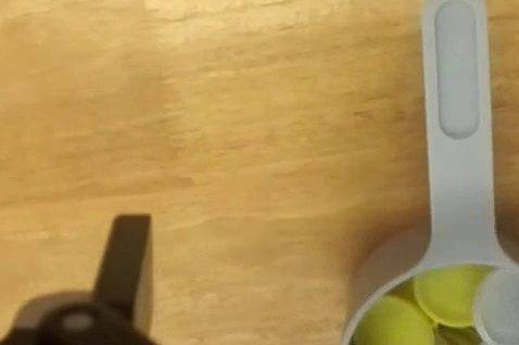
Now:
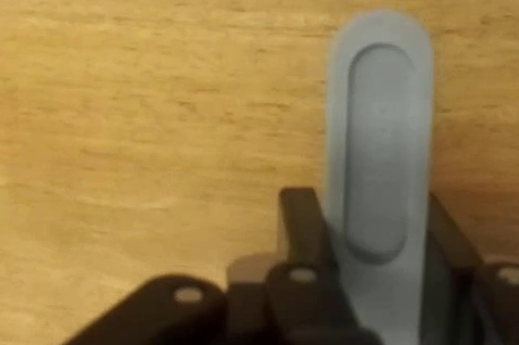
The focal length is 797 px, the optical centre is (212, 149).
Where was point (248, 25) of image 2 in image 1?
[404, 35]
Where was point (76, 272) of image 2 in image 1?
[283, 282]
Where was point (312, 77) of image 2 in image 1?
hidden
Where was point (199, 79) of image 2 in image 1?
[368, 89]
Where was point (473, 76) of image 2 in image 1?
out of view
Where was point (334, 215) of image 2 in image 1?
moved
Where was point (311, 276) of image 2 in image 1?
on the gripper
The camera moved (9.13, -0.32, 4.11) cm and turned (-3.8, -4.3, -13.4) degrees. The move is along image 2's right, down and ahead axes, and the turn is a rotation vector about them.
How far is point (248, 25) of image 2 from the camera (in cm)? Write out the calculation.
Same point in image 1: (404, 35)
Lens distortion: small
Without the rotation = (404, 35) rotated by (3.8, 4.3, 13.4) degrees = (499, 34)
Parallax in x = 499 − 248 = 251 px
Pixels from centre = 499 − 212 = 287 px
Depth = (focal length × move right − pixels from centre × move ahead) ÷ parallax = (797 × 9.13 − 287 × 4.11) ÷ 251 = (7276.61 − 1179.57) ÷ 251 = 6097.04 ÷ 251 = 24.3 cm
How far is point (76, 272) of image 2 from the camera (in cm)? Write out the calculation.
Same point in image 1: (283, 282)
Lens distortion: small
Without the rotation = (283, 282) rotated by (3.8, 4.3, 13.4) degrees = (316, 249)
Parallax in x = 316 − 76 = 240 px
Pixels from centre = 316 − 212 = 104 px
Depth = (focal length × move right − pixels from centre × move ahead) ÷ parallax = (797 × 9.13 − 104 × 4.11) ÷ 240 = (7276.61 − 427.44) ÷ 240 = 6849.17 ÷ 240 = 28.5 cm
